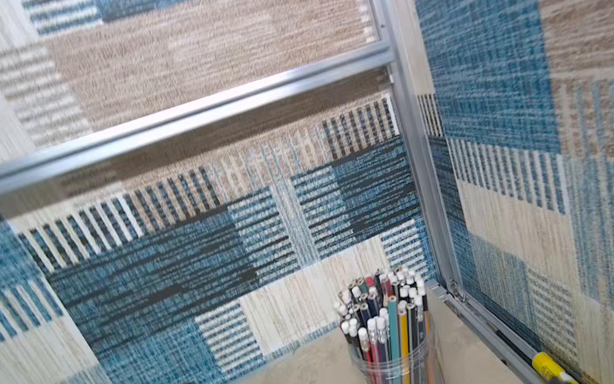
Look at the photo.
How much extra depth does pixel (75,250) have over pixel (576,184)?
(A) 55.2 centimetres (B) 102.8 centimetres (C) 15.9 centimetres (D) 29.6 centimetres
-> D
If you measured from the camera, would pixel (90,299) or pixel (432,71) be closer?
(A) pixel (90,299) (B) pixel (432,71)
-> B
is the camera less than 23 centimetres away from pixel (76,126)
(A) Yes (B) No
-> B
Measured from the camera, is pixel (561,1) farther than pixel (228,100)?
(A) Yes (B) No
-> B
